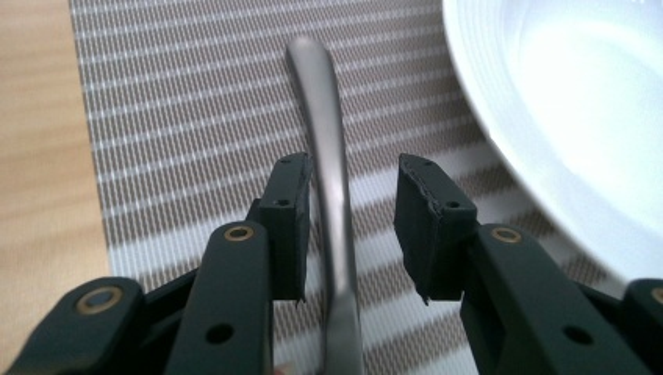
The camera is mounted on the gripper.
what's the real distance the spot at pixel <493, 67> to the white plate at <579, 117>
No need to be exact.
Just about 7 centimetres.
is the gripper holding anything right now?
no firm grip, just a silver handle between its open fingers
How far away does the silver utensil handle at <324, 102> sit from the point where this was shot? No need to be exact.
Roughly 14 centimetres.
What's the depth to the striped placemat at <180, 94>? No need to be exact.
13 centimetres, roughly.
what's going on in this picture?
a black two-fingered gripper is open around a silver utensil handle lying on a striped grey-brown and white placemat, with a white dish to the right and a light wooden surface on the left.
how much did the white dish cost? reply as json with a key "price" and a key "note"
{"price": null, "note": "can't tell the price from a photo"}
